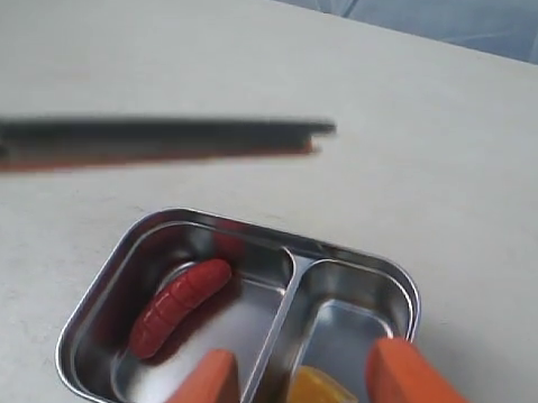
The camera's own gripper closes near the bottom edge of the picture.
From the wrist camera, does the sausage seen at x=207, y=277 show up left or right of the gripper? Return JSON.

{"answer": "left"}

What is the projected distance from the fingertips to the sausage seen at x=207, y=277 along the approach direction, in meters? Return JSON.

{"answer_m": 0.291}

